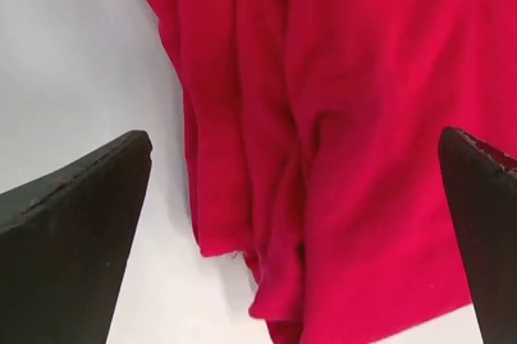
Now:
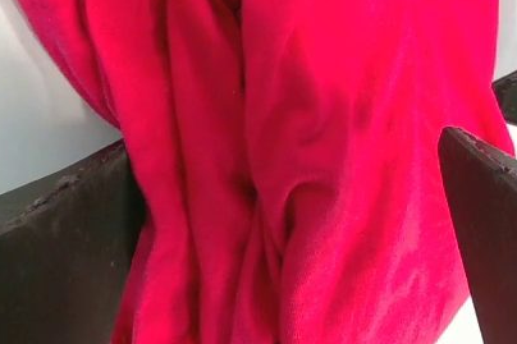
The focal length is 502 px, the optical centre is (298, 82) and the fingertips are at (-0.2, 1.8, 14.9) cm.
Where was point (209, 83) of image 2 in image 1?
[260, 27]
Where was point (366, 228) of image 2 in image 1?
[396, 163]
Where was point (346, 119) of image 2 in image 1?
[374, 67]
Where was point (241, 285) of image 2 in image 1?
[280, 190]
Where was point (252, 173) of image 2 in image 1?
[290, 103]
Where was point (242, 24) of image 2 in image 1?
out of view
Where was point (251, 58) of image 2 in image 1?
[291, 9]
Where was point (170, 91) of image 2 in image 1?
[234, 31]
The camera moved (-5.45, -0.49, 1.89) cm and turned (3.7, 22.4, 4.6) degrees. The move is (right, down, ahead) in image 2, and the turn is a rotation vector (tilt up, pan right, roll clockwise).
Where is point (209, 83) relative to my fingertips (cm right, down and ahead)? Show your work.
Match in image 1: (260, 27)
Lens distortion: small
Without the rotation = (260, 27) rotated by (-3.7, -22.4, -4.6) degrees = (42, 68)
Parallax in x = 42 - 209 = -167 px
Pixels from centre = 42 - 298 = -256 px
Depth = (focal length * move right - pixels from centre * move ahead) / parallax = (502 * (-5.45) - (-256) * 1.89) / (-167) = (-2735.9 - (-483.84)) / (-167) = -2252.06 / (-167) = 13.5 cm
Right of the camera = (x - centre x) * depth / focal length = (209 - 298) * 13.5 / 502 = -2.4 cm
Down from the camera = (y - centre y) * depth / focal length = (83 - 82) * 13.5 / 502 = 0.0 cm
From the fingertips = (right, down, depth) - fingertips = (-2.4, 0.0, 13.5) - (-0.2, 1.8, 14.9) = (-2.2, -1.8, -1.4) cm
Would the fingertips close on that exact spot? no
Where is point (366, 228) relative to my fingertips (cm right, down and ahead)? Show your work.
Match in image 1: (396, 163)
Lens distortion: small
Without the rotation = (396, 163) rotated by (-3.7, -22.4, -4.6) degrees = (205, 197)
Parallax in x = 205 - 366 = -161 px
Pixels from centre = 205 - 298 = -93 px
Depth = (focal length * move right - pixels from centre * move ahead) / parallax = (502 * (-5.45) - (-93) * 1.89) / (-161) = (-2735.9 - (-175.77)) / (-161) = -2560.13 / (-161) = 15.9 cm
Right of the camera = (x - centre x) * depth / focal length = (366 - 298) * 15.9 / 502 = 2.2 cm
Down from the camera = (y - centre y) * depth / focal length = (228 - 82) * 15.9 / 502 = 4.6 cm
From the fingertips = (right, down, depth) - fingertips = (2.2, 4.6, 15.9) - (-0.2, 1.8, 14.9) = (2.4, 2.8, 1.0) cm
Would the fingertips close on that exact spot? no
